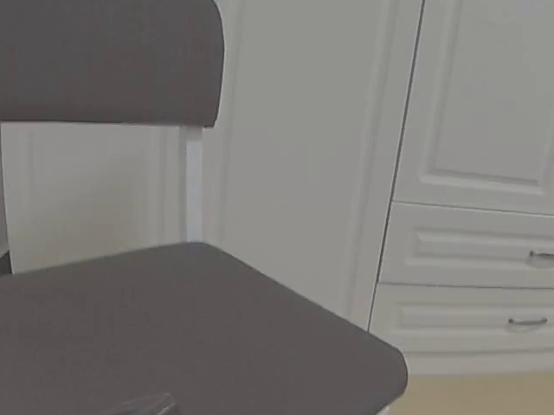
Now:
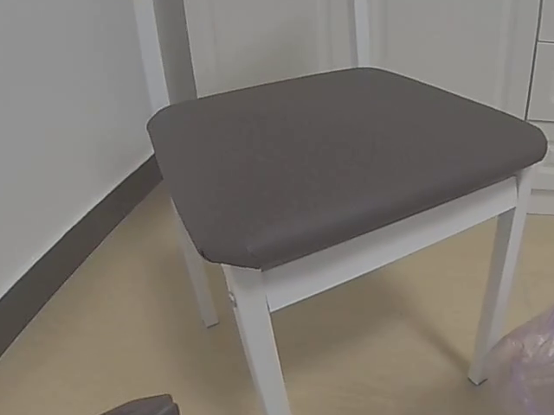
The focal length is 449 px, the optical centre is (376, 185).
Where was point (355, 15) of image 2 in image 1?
[187, 176]
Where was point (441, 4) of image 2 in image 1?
[290, 158]
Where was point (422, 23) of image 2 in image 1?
[268, 178]
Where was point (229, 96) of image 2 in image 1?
[21, 282]
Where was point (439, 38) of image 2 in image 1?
[285, 194]
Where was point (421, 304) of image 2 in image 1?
out of view
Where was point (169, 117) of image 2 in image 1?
out of view
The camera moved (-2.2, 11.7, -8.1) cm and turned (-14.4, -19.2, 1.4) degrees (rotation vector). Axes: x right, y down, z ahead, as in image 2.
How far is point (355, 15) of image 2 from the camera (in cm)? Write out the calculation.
Match in image 1: (187, 176)
Lens distortion: too large to triangulate
Depth ≈ 70.7 cm
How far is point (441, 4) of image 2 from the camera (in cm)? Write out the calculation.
Match in image 1: (290, 158)
Lens distortion: too large to triangulate
Depth ≈ 89.8 cm
